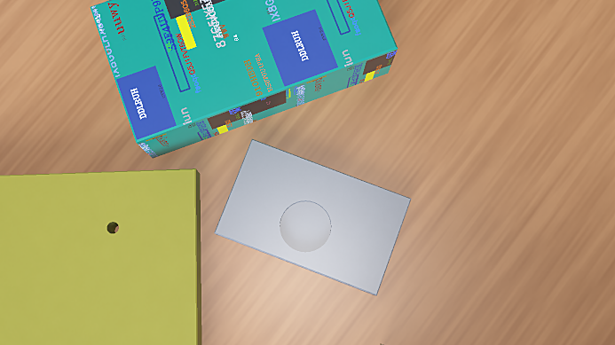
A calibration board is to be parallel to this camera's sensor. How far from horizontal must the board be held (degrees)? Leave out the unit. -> 10
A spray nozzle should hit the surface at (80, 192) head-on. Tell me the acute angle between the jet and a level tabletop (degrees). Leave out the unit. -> 90
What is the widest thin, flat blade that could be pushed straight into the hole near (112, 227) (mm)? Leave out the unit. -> 5
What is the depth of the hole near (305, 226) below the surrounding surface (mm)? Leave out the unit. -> 3
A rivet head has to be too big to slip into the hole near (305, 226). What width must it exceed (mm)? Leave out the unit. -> 24
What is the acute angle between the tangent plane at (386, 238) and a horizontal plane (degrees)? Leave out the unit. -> 0
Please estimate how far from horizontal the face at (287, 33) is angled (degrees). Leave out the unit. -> 0
